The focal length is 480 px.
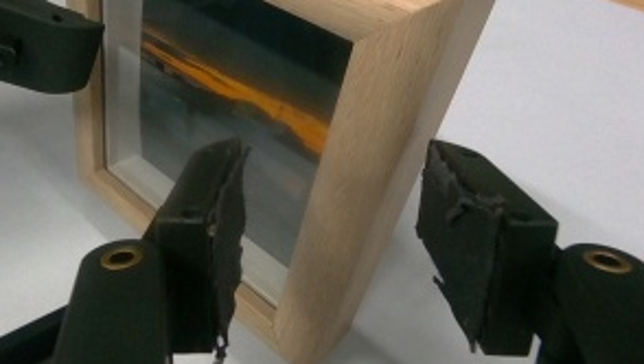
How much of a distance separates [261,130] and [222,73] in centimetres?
2.5

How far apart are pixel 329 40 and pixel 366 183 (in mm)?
29

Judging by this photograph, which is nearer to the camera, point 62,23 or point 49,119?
point 62,23

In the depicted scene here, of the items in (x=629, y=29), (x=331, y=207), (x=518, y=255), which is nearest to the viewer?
(x=518, y=255)

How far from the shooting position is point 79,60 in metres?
0.114

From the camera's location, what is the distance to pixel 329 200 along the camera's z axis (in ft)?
0.305

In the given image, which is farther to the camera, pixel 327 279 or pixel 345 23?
pixel 327 279

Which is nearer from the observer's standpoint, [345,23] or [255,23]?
[345,23]

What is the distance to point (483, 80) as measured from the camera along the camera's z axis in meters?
0.238

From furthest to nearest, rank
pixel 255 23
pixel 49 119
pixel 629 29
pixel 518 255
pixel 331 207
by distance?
1. pixel 629 29
2. pixel 49 119
3. pixel 255 23
4. pixel 331 207
5. pixel 518 255

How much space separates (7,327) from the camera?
16.7 cm

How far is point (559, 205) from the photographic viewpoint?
19.8 cm

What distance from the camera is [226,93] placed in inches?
5.01

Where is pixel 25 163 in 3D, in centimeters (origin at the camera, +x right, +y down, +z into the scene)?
(-13.7, -0.8, 20.9)

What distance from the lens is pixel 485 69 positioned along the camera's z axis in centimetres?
24.2

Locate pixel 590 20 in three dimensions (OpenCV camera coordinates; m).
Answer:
(0.145, -0.087, 0.263)

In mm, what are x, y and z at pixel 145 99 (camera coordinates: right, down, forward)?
(-59, -27, 154)

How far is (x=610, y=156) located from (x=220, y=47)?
0.174 meters

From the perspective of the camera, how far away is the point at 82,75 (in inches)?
4.61

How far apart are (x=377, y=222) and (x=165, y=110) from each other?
0.287 feet

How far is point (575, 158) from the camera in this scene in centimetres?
21.1

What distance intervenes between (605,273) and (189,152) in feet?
0.394

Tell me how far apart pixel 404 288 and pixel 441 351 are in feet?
0.080
